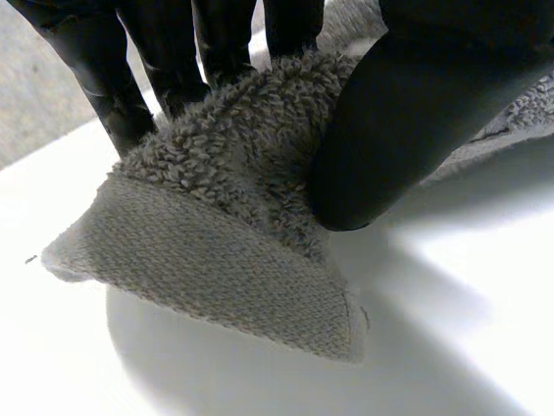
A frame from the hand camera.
What distance separates pixel (7,114) from pixel (25,107) (inches)? Around 1.0 inches
Checking: how far is pixel (7,114) from my camera right now (inches)? Around 22.1 inches
How far does the camera sit from pixel (7,92) (inches)? Around 21.7 inches
what depth is pixel (9,81) at
Measure in inches. Around 21.6 inches
